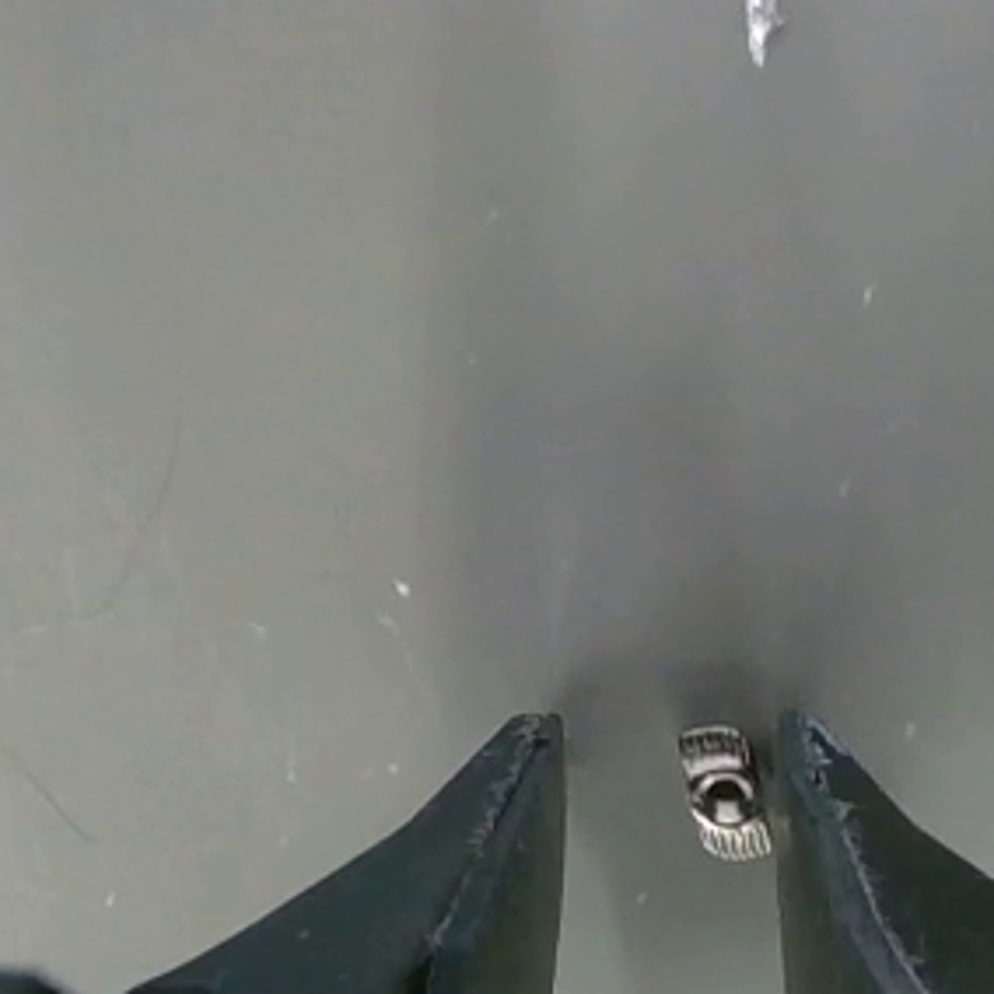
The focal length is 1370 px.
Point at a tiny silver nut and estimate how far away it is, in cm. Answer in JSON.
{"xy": [722, 785], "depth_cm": 14.9}
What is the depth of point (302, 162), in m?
0.141
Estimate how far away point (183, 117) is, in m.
0.141
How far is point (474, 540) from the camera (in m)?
0.149
